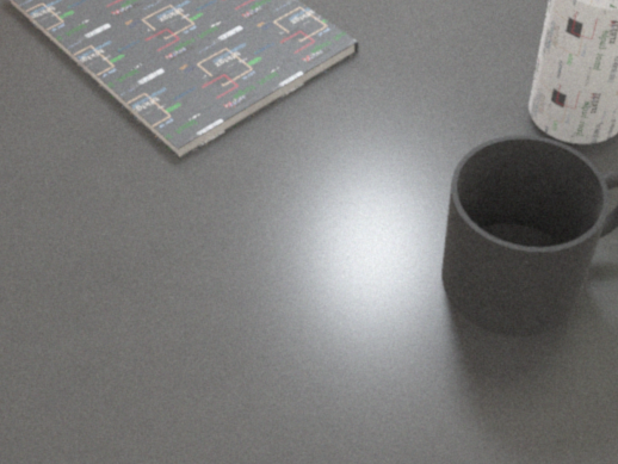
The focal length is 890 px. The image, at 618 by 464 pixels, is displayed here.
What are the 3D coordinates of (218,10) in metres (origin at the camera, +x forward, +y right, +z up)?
(0.718, -0.072, 0.178)

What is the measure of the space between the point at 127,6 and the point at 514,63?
31.3cm

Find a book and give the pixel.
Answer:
[180,32]

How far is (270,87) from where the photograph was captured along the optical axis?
65.6 centimetres

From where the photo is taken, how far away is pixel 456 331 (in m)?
0.529

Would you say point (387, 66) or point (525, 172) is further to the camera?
point (387, 66)

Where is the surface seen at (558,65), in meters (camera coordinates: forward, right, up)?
(0.575, 0.163, 0.109)

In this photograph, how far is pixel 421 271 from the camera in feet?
1.832

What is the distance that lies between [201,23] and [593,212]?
13.98 inches

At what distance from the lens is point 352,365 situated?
518mm

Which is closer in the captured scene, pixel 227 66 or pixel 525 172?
pixel 525 172

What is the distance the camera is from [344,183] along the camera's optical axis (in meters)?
0.608

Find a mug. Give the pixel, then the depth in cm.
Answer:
[527,212], 56.2 cm

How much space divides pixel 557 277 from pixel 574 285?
24mm

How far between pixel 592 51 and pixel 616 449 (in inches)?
9.51

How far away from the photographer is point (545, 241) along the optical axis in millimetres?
563

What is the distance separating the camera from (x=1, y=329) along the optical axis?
0.546m

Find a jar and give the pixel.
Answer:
[597,31]

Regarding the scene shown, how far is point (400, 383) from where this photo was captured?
50.9cm
